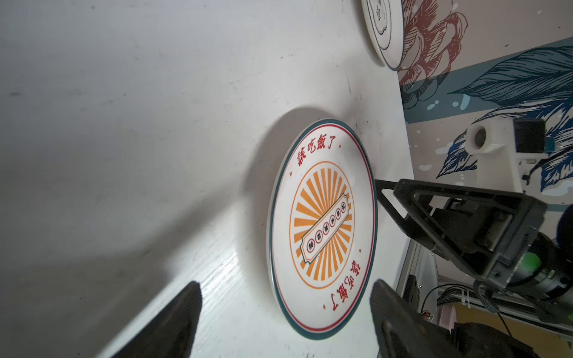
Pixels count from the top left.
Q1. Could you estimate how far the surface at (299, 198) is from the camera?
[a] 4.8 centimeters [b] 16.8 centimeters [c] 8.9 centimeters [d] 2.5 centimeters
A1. b

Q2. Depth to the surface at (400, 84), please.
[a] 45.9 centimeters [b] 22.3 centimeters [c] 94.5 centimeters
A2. a

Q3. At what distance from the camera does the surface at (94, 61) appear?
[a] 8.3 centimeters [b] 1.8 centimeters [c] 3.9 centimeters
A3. a

